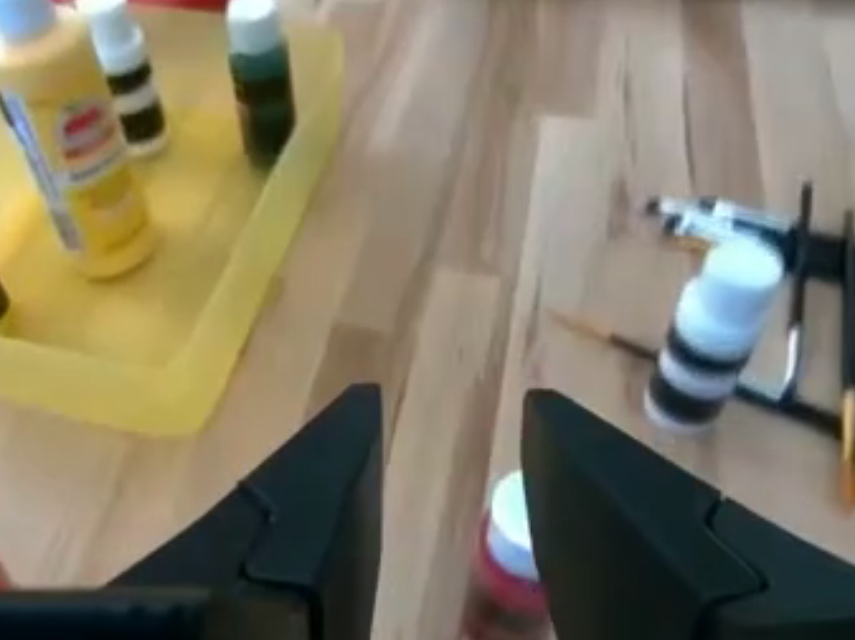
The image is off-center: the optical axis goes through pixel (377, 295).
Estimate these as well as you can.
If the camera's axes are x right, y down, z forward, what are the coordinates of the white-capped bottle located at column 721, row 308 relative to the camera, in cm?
(13.0, 0.5, 30.9)

